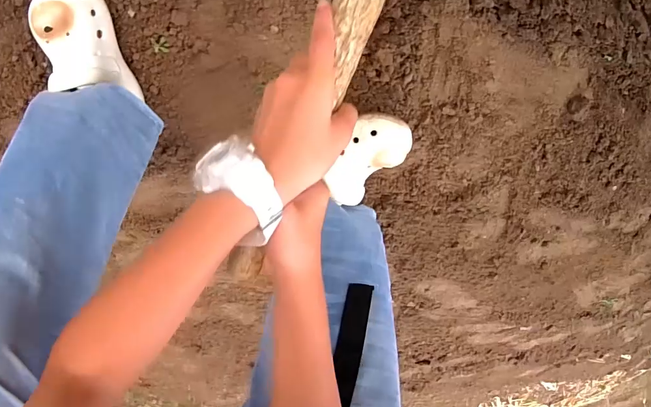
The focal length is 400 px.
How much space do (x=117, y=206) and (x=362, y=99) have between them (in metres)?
0.380

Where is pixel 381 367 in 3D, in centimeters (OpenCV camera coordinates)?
(7.3, 18.7, 43.9)

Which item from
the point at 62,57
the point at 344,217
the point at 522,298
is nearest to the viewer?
the point at 62,57

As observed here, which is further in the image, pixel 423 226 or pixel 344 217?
pixel 423 226

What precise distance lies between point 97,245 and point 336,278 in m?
0.283

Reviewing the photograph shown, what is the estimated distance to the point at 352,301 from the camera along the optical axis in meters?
0.477

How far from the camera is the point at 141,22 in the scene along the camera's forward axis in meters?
0.456

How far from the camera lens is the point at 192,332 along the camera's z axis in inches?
46.57

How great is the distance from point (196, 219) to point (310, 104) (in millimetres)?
106

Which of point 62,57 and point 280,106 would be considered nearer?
point 280,106

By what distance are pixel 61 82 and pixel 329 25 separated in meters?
0.366

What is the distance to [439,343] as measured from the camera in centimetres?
131.5

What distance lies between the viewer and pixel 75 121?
360 millimetres

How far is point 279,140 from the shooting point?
10.21 inches

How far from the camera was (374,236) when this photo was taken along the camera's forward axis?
58.0 cm

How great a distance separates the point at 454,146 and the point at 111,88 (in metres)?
0.539

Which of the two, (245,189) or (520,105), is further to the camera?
(520,105)

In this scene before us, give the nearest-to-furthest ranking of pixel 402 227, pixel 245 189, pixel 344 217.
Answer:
1. pixel 245 189
2. pixel 344 217
3. pixel 402 227

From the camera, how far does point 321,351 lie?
0.315m

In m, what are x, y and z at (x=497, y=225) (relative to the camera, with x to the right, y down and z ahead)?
(0.396, 0.047, 0.857)

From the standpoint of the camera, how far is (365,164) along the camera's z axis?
0.563 metres

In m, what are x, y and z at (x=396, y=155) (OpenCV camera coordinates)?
(0.102, -0.066, 0.563)

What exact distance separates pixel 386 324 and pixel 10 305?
16.17 inches
